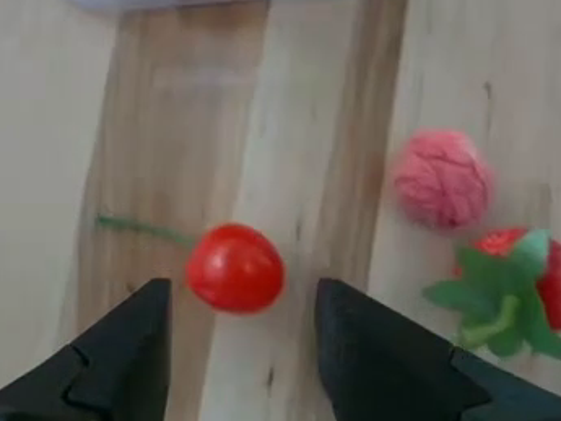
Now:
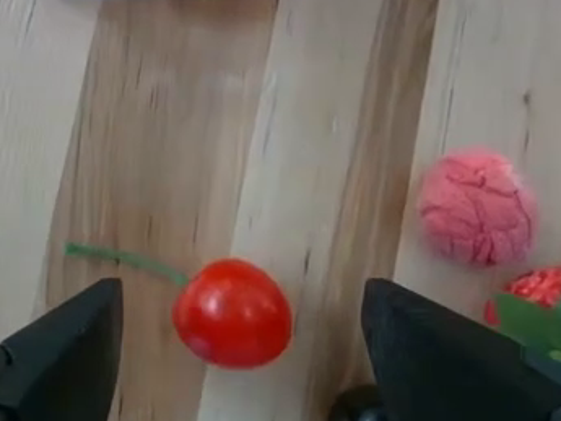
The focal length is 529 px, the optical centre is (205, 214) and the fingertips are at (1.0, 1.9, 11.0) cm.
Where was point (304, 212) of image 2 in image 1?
[296, 186]
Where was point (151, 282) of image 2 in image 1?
[166, 247]
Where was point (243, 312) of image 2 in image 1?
[243, 268]
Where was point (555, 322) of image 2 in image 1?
[507, 270]
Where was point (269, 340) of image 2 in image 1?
[266, 290]
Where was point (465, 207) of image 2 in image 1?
[430, 176]
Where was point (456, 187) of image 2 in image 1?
[422, 160]
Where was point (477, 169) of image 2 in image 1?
[439, 145]
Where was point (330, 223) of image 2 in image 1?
[318, 196]
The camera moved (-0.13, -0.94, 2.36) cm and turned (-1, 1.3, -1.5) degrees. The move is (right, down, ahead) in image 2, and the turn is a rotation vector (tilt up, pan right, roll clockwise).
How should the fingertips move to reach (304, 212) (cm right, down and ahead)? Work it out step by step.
Match in image 1: (296, 186)
Lens distortion: small
Corrected for the turn = (296, 186) rotated by (1, -1.3, 1.5) degrees = (285, 179)
Disparity in y = 179 - 212 = -33 px
Pixels from centre = 179 - 214 = -35 px
Depth = (focal length * move down - pixels from centre * move ahead) / disparity = (529 * (-0.94) - (-35) * 2.36) / (-33) = (-497.26 - (-82.6)) / (-33) = -414.66 / (-33) = 12.6 cm
Right of the camera = (x - centre x) * depth / focal length = (304 - 205) * 12.6 / 529 = 2.4 cm
Down from the camera = (y - centre y) * depth / focal length = (212 - 214) * 12.6 / 529 = 0.0 cm
Offset = (right, down, depth) - fingertips = (2.4, 0.0, 12.6) - (1.0, 1.9, 11.0) = (1.4, -1.9, 1.6) cm
Would the fingertips close on that exact spot? no
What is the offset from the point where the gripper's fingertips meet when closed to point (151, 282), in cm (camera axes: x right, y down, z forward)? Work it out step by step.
Match in image 1: (166, 247)
Lens distortion: small
Corrected for the turn = (166, 247) rotated by (1, -1.3, 1.5) degrees = (153, 237)
Disparity in y = 237 - 282 = -45 px
Pixels from centre = 237 - 214 = 23 px
Depth = (focal length * move down - pixels from centre * move ahead) / disparity = (529 * (-0.94) - 23 * 2.36) / (-45) = (-497.26 - 54.28) / (-45) = -551.54 / (-45) = 12.3 cm
Right of the camera = (x - centre x) * depth / focal length = (151 - 205) * 12.3 / 529 = -1.3 cm
Down from the camera = (y - centre y) * depth / focal length = (282 - 214) * 12.3 / 529 = 1.6 cm
Offset = (right, down, depth) - fingertips = (-1.3, 1.6, 12.3) - (1.0, 1.9, 11.0) = (-2.3, -0.3, 1.3) cm
Would the fingertips close on that exact spot? maybe
